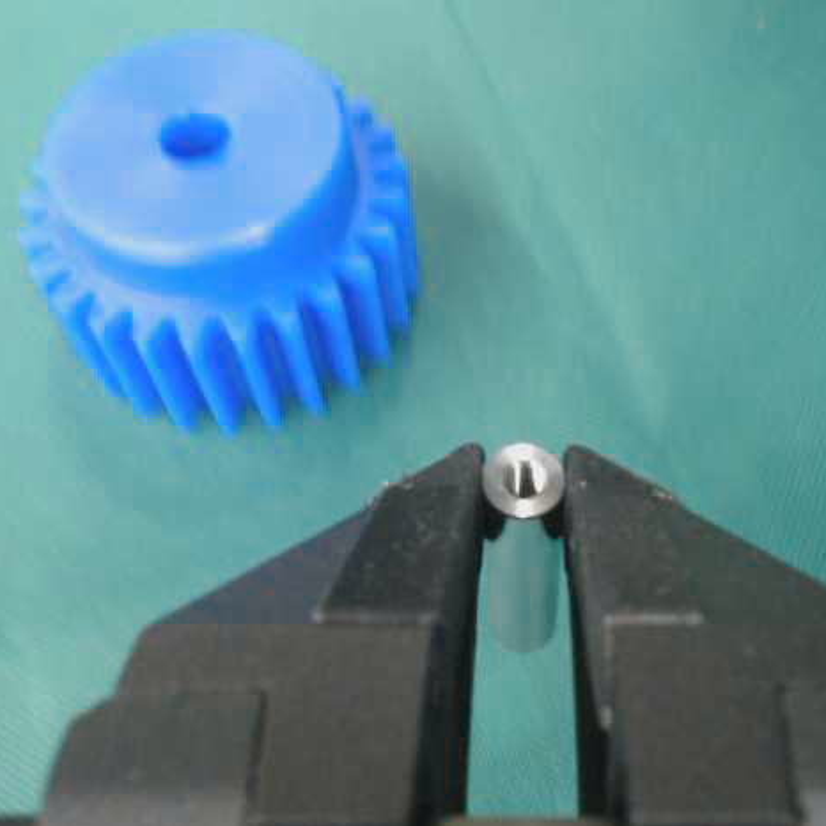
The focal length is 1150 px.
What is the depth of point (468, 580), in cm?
13.3
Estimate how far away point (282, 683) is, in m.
0.08
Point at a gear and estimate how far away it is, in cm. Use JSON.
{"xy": [220, 231], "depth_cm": 21.7}
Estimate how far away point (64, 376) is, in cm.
25.3
